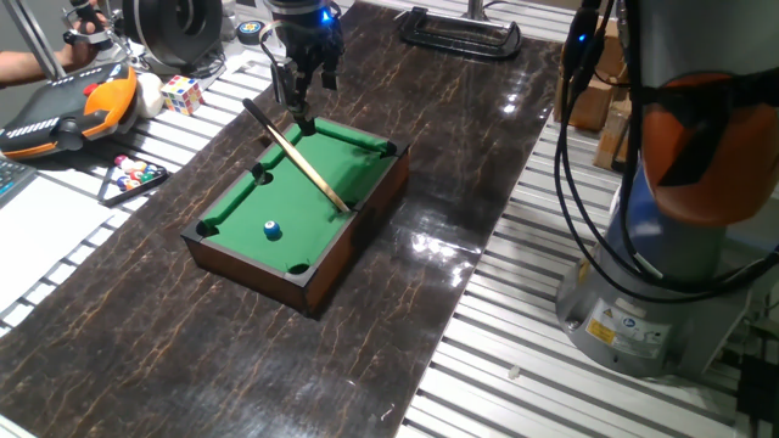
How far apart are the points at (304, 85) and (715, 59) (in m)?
0.496
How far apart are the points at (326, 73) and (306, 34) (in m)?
0.132
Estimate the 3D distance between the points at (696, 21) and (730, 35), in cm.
2.8
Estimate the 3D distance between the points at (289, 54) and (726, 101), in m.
0.513
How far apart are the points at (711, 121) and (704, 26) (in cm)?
7.6
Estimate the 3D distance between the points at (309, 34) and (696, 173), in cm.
47.8
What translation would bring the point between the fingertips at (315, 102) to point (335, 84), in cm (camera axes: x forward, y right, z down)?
1.7, 2.8, -3.1
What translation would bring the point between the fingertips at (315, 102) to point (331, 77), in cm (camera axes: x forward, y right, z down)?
1.0, 2.3, -4.1
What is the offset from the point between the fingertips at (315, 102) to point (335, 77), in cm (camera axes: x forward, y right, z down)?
0.6, 2.9, -4.0
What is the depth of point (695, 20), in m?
0.447
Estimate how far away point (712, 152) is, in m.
0.471
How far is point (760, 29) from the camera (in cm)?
43.4
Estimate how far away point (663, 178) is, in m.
0.505
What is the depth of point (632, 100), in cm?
52.9
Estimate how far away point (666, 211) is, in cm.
52.0
